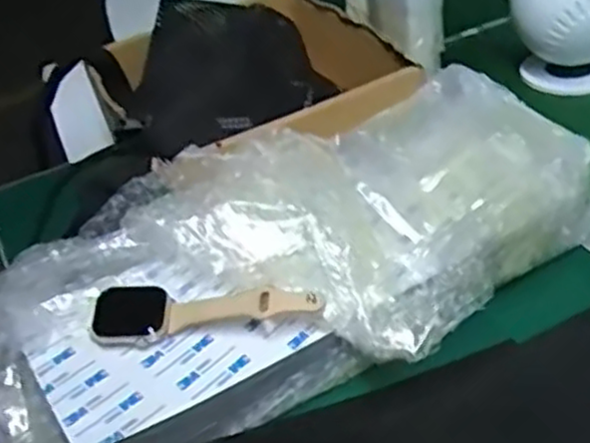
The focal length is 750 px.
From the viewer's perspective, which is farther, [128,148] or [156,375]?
[128,148]

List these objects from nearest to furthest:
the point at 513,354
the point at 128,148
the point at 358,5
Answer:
the point at 513,354 < the point at 128,148 < the point at 358,5

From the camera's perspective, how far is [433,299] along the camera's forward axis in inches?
16.02

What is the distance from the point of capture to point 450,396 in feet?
1.42

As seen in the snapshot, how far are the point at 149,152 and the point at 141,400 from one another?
0.17 m

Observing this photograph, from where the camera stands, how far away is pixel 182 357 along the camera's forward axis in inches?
15.84

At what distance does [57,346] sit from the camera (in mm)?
420

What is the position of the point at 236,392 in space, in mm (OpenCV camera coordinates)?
(-31, 90, 388)

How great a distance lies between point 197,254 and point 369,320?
0.11 m

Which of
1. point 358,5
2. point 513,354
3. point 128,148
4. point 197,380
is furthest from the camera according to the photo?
point 358,5

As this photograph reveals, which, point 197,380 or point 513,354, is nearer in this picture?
point 197,380

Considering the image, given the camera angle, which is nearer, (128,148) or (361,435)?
(361,435)

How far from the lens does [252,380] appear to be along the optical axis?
39.0 cm

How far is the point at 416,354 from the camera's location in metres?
0.39

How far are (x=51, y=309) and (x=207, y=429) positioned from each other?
0.12 m

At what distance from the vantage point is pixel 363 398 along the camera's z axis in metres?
0.42

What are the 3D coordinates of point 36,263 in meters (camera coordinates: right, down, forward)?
(-0.152, 0.026, 0.448)

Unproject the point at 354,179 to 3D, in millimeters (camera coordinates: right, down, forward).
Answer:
(38, -26, 473)

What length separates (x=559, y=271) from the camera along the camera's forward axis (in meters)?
0.47

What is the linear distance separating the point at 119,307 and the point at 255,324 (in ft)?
0.26

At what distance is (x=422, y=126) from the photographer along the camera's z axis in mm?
512

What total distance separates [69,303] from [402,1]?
1.121 ft

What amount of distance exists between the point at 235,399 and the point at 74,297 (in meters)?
0.12
